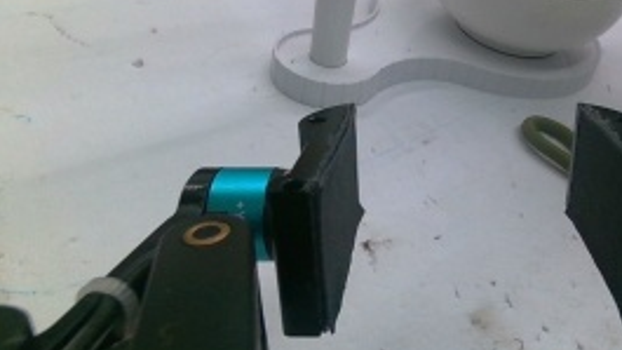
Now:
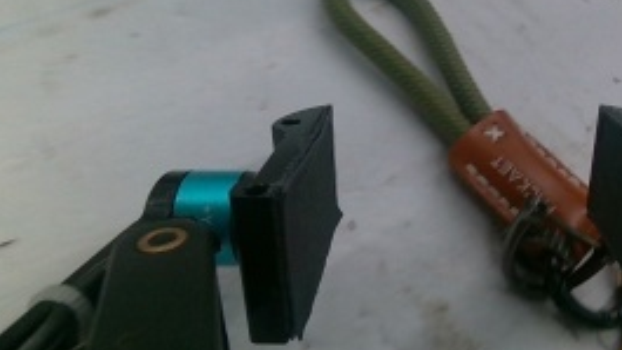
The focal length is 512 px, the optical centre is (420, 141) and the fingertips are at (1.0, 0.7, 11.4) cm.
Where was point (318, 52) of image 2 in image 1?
[530, 161]
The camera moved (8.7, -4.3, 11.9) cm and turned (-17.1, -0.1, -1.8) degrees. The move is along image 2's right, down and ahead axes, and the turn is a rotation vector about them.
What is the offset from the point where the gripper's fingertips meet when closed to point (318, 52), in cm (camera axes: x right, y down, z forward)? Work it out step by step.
In image 1: (530, 161)
Lens distortion: small
With the camera's turn undone = (530, 161) rotated by (17.1, 0.1, 1.8) degrees = (536, 9)
Parallax in x = 536 - 318 = 218 px
Pixels from centre = 536 - 420 = 116 px
Depth = (focal length * move right - pixels from centre * move ahead) / parallax = (512 * 8.7 - 116 * 11.9) / 218 = (4454.4 - 1380.4) / 218 = 3074 / 218 = 14.1 cm
Right of the camera = (x - centre x) * depth / focal length = (318 - 420) * 14.1 / 512 = -2.8 cm
Down from the camera = (y - centre y) * depth / focal length = (52 - 141) * 14.1 / 512 = -2.5 cm
From the fingertips = (right, down, depth) - fingertips = (-2.8, -2.5, 14.1) - (1.0, 0.7, 11.4) = (-3.8, -3.2, 2.7) cm
Would closing now pinch that exact spot? no
